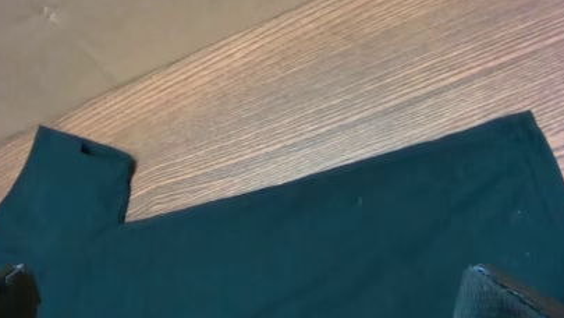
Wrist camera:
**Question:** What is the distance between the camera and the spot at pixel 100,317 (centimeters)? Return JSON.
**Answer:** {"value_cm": 40.7}

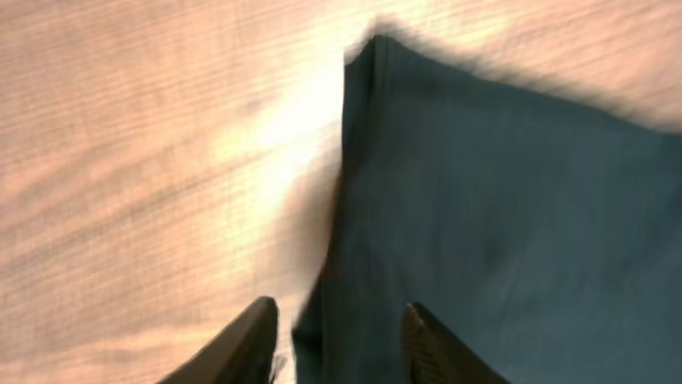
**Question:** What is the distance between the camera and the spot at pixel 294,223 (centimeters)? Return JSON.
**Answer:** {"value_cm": 21.2}

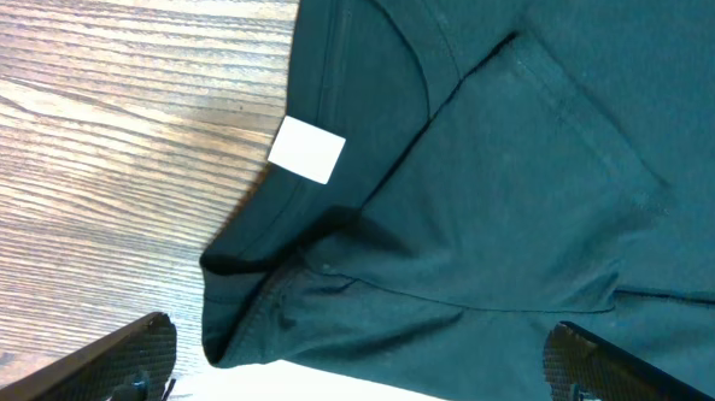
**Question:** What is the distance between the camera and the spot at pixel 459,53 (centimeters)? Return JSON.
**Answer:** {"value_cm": 20.7}

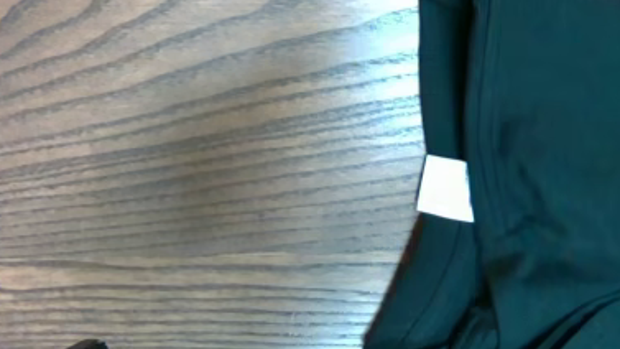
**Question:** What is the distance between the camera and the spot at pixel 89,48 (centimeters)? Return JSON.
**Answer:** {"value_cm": 23.8}

